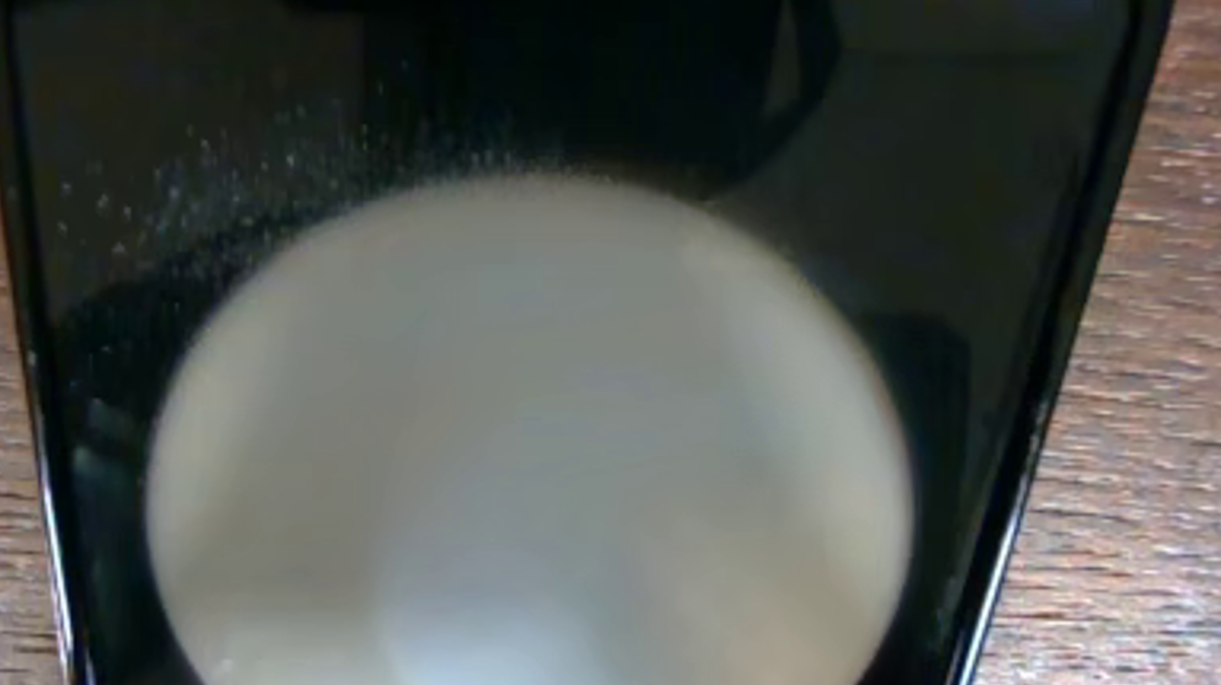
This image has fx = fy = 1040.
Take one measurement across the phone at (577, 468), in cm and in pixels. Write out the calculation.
Physical size ≈ 7.2 cm
Opposite edges: (43, 468), (1031, 468)
Size in the image = 1031 − 43 = 988 px
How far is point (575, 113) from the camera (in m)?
0.063
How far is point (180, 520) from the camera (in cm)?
7.2
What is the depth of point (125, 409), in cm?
7.0
